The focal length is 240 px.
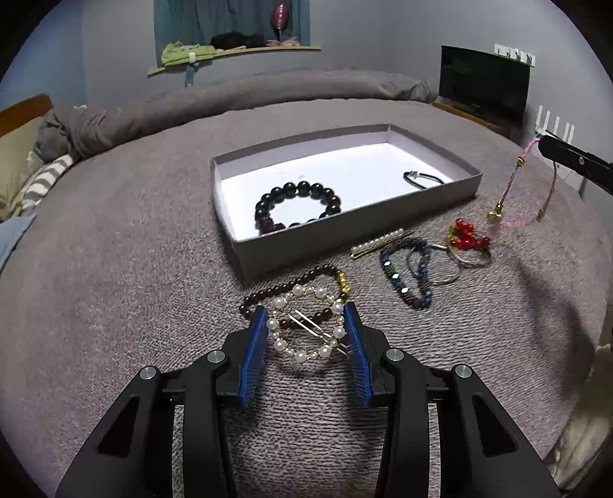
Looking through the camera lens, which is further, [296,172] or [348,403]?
[296,172]

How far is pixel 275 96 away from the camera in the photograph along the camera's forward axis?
2.164 ft

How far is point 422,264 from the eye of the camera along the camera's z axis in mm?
168

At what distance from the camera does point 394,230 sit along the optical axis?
199 millimetres

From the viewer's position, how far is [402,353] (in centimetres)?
7.6

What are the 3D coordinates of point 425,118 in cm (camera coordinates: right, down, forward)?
(35.8, -40.6, 56.1)

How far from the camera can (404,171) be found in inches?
11.18

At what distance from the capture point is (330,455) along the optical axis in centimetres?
8.4

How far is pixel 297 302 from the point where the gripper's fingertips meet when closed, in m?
0.023

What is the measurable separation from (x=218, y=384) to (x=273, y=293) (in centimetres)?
9.6

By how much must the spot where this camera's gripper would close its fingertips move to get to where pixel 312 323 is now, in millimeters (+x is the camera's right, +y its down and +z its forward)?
(4, 7, 7)

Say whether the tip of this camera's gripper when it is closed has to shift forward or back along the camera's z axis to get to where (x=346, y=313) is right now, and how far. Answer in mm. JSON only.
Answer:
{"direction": "back", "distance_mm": 19}

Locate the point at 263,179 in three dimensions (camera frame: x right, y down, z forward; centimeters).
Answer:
(-5.3, -9.1, 27.8)

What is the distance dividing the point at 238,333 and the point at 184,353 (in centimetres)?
6.4

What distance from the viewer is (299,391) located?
0.110 metres

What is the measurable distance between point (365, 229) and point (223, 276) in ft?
0.384

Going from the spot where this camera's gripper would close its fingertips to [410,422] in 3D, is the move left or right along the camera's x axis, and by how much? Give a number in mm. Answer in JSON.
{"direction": "right", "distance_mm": 28}

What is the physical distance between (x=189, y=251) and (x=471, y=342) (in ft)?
0.759

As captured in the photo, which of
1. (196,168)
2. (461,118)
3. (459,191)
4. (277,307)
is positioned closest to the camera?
(277,307)

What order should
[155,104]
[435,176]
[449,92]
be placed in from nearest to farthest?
[435,176] < [155,104] < [449,92]

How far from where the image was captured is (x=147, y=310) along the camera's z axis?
147 mm

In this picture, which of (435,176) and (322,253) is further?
(435,176)

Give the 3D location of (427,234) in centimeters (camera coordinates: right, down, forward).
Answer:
(10.9, -1.7, 19.3)

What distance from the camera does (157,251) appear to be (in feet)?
0.635

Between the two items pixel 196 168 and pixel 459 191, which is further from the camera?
pixel 196 168

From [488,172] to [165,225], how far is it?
0.477 metres

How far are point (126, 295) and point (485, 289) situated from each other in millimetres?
293
